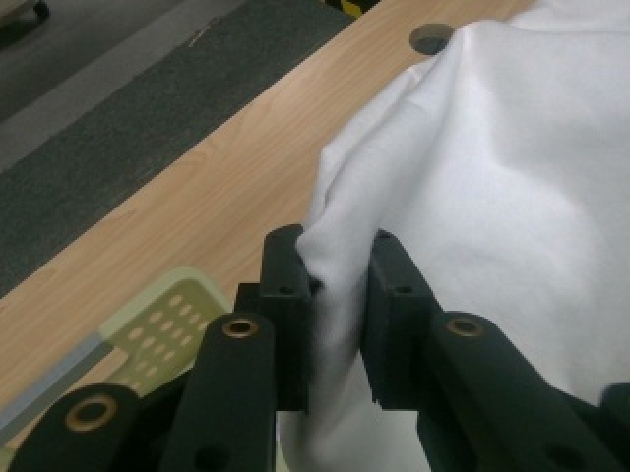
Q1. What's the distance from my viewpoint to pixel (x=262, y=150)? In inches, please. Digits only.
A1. 15.5

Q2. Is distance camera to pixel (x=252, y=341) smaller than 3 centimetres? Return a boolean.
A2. false

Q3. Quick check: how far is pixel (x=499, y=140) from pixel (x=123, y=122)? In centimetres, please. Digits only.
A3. 133.7

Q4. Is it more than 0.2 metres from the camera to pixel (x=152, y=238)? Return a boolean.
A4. true

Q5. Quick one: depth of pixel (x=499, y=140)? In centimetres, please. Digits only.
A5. 13.1

